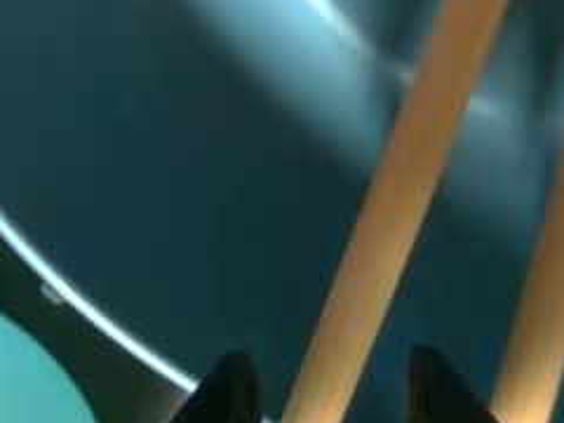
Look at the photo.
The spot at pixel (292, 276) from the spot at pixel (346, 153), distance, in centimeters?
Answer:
It's about 2.5 cm.
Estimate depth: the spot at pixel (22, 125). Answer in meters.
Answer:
Close to 0.106 m.
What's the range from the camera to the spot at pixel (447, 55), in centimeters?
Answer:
Depth: 9.5 cm.
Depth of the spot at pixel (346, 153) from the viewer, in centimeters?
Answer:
The camera is 13.6 cm from the spot at pixel (346, 153).
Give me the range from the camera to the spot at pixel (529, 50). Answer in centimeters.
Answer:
I'd say 12.8 cm.
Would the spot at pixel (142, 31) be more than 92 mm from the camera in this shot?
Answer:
yep
